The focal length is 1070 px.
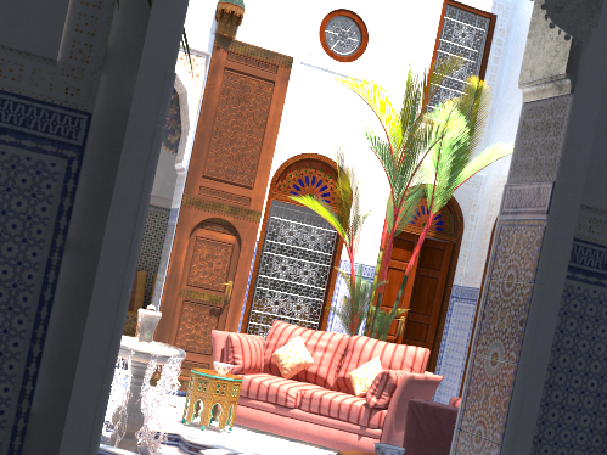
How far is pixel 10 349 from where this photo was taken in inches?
108

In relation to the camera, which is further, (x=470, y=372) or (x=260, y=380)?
(x=260, y=380)

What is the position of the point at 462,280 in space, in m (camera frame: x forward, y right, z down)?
(8.26, 1.25, 0.41)

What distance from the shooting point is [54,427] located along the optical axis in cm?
278

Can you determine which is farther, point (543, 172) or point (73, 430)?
point (543, 172)

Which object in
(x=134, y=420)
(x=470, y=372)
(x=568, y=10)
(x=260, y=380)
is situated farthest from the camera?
(x=260, y=380)

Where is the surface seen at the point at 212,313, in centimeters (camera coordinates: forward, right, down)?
(759, -64, 61)

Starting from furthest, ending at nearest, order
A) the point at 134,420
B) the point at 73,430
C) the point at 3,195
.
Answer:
the point at 134,420, the point at 3,195, the point at 73,430

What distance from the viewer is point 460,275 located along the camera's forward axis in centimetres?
826

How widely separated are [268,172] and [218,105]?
1.90 feet

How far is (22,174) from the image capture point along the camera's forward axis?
2742 millimetres

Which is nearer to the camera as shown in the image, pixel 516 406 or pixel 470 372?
pixel 516 406

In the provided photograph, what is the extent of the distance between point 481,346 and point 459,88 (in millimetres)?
7983

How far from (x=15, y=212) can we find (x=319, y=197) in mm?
4754

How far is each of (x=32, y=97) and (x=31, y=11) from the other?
21cm

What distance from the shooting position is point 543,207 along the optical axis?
116 inches

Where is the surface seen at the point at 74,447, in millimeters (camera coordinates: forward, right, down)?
(2498, -528, 511)

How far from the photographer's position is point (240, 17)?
7.62 m

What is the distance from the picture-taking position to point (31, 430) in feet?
9.04

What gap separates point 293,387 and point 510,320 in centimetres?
357

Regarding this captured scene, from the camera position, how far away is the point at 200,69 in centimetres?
761

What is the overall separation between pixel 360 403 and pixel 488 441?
3291mm

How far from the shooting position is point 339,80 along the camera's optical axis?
7.27 m
